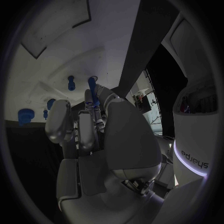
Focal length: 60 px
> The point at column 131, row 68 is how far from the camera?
The point at column 131, row 68 sits about 0.165 metres away.
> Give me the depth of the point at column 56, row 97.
It's 0.124 metres away.
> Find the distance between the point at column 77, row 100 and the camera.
The depth is 0.199 metres.
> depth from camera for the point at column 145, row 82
Looks like 1.590 metres.
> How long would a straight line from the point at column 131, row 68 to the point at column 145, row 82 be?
Around 1.820 metres, point to point.
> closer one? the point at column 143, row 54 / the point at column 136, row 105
the point at column 143, row 54
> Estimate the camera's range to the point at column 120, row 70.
The point at column 120, row 70 sits about 0.155 metres away.
